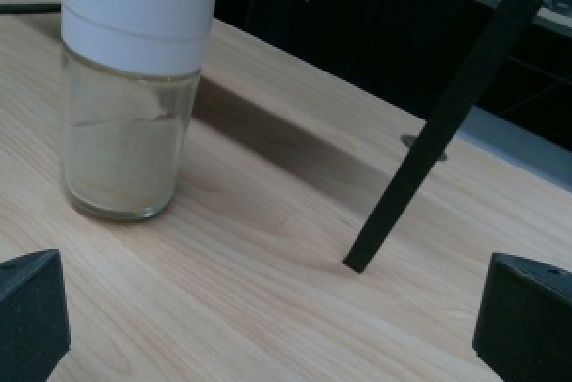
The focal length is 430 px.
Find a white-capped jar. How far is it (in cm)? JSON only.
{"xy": [134, 40], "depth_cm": 11.7}
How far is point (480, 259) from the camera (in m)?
0.21
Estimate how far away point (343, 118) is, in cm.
30.1
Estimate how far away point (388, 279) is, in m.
0.18
